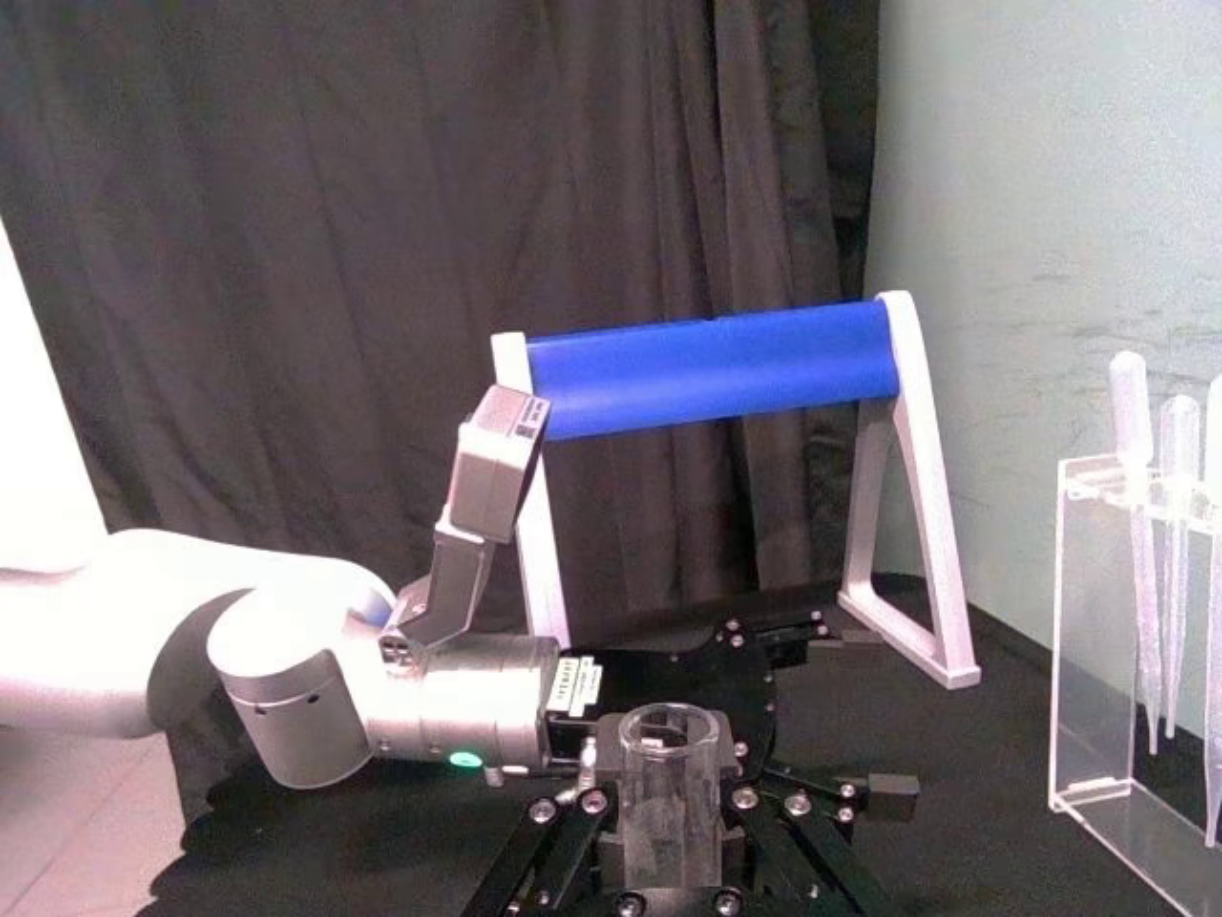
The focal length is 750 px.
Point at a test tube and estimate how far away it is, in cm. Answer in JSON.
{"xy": [669, 788], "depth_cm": 14.1}
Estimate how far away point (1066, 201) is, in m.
0.84
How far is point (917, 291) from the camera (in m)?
1.15
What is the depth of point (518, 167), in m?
1.10
